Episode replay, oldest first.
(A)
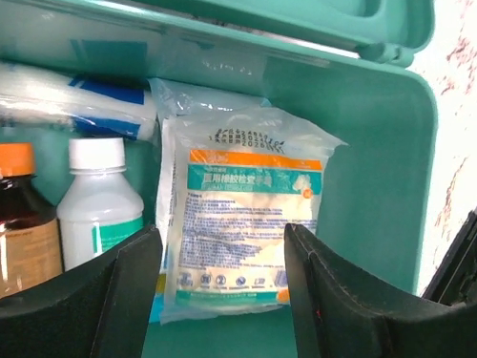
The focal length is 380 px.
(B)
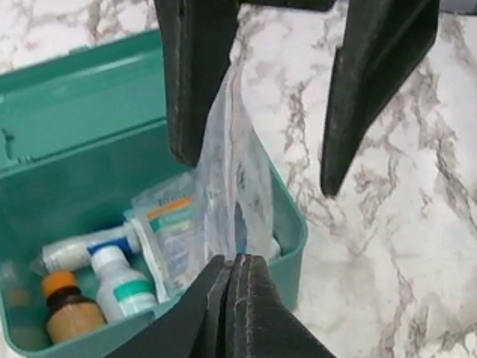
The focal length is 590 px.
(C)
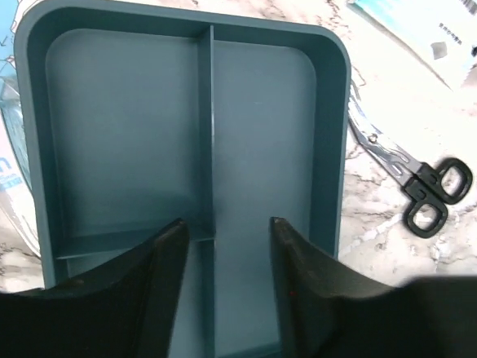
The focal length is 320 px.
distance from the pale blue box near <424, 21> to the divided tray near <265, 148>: 132 millimetres
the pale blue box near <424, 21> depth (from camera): 202 millimetres
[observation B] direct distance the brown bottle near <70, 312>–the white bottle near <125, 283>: 49 millimetres
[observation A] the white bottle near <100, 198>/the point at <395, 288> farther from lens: The white bottle near <100, 198>
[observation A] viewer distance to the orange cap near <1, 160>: 178 millimetres
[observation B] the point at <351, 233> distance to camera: 556 millimetres
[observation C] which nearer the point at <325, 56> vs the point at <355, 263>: The point at <325, 56>
